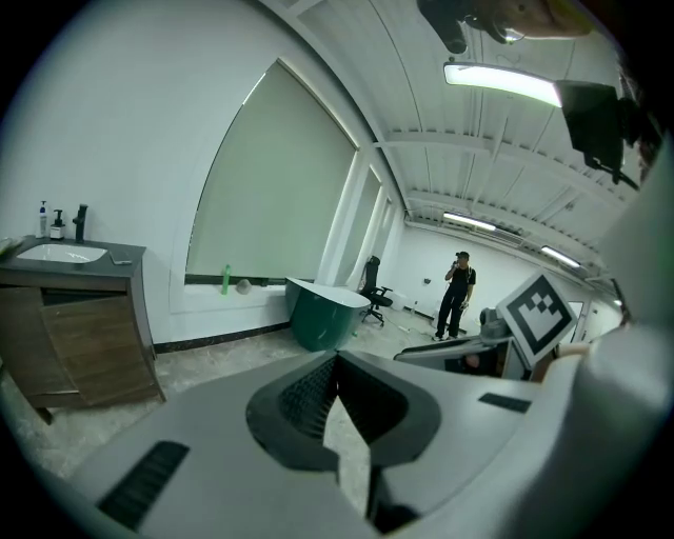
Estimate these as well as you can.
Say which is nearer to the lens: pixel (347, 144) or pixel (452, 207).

Pixel (347, 144)

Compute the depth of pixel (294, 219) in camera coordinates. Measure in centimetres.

About 160 cm

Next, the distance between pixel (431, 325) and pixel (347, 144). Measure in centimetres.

About 432 cm

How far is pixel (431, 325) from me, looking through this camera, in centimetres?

About 369 cm

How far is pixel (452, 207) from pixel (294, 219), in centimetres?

About 354 cm

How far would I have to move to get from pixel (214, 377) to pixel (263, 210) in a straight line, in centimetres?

About 137 cm

